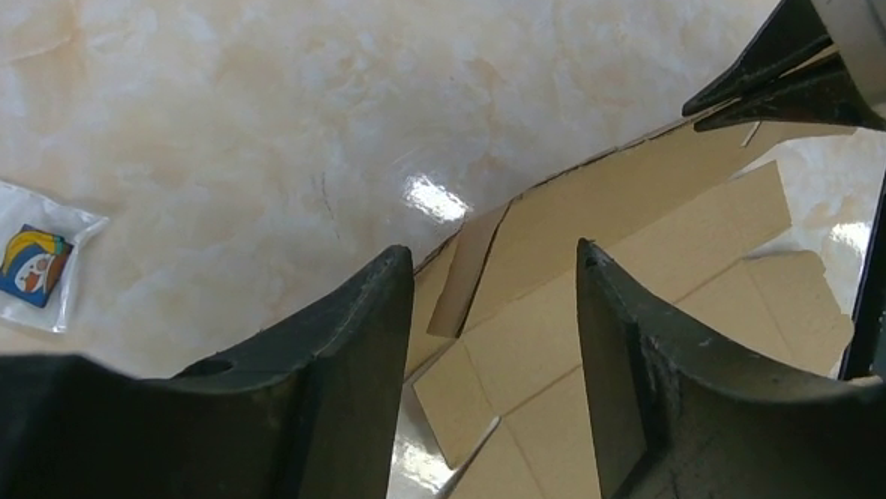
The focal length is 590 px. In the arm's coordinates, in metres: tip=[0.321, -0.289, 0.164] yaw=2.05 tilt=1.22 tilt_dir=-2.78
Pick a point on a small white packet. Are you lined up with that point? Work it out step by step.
Small white packet: at (41, 227)
Spot straight below the gripper: (409, 317)
Error right in the picture ≈ -0.155 m
Error up in the picture ≈ 0.029 m
Picture right, in the arm's axes = (cos(yaw), sin(yaw)) = (cos(2.05), sin(2.05)) = (-0.461, 0.887)
Picture up, in the arm's axes = (-sin(yaw), cos(yaw)) = (-0.887, -0.461)
Move = error right × picture right + error up × picture up = -0.155 × (-0.461, 0.887) + 0.029 × (-0.887, -0.461) = (0.046, -0.151) m
Target = tip + move = (0.321, -0.289) + (0.046, -0.151) = (0.367, -0.440) m
Length of the move = √(0.046² + (-0.151)²) = 0.158 m
Lined up (within 0.02 m)? 0.158 ≥ 0.02, so no
